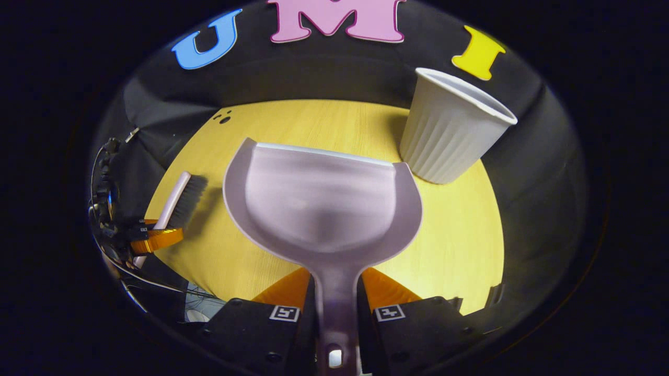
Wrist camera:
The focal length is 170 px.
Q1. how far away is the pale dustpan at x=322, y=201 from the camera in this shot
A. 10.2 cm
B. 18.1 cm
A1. B.

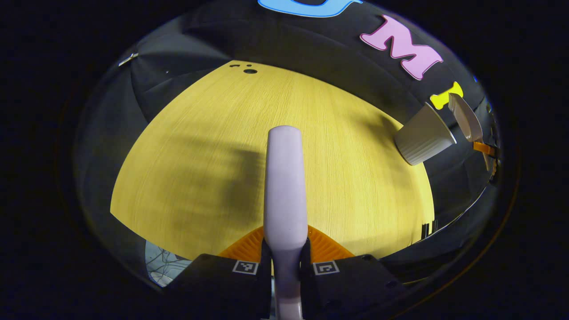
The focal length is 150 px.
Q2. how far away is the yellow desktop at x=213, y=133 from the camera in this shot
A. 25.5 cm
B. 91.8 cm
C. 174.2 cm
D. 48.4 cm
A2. A.

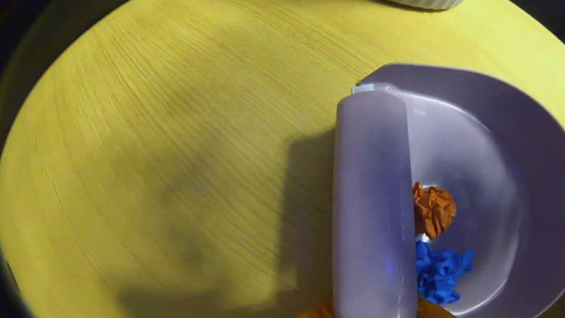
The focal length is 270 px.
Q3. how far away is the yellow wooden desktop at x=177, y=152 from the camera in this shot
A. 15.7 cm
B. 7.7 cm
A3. A.

